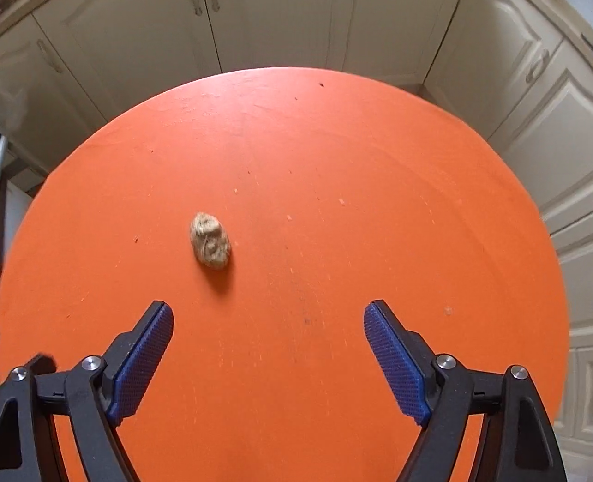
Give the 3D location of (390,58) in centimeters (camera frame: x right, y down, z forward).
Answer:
(36.5, -65.8, 85.6)

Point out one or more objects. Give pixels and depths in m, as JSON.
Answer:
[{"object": "wad", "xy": [211, 241], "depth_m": 0.168}, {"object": "table", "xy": [366, 181], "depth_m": 0.203}]

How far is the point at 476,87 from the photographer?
75.0cm

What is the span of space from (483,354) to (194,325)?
8.15 inches

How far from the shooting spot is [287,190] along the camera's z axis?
19.9cm

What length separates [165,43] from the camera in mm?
583

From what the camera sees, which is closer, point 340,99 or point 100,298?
point 100,298

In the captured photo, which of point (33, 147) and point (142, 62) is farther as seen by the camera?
point (33, 147)

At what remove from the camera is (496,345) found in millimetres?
168

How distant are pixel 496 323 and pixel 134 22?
89.1 cm

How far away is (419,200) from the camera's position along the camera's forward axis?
19.9cm

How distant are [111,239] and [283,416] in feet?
0.576

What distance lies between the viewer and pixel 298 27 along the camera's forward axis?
66.6 centimetres

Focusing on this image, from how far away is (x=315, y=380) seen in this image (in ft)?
0.531

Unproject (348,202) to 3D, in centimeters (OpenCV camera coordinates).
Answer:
(3.7, -2.7, 19.7)

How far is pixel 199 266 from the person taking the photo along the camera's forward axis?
181 millimetres

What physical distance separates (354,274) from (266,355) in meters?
0.075

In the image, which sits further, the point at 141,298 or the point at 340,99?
the point at 340,99
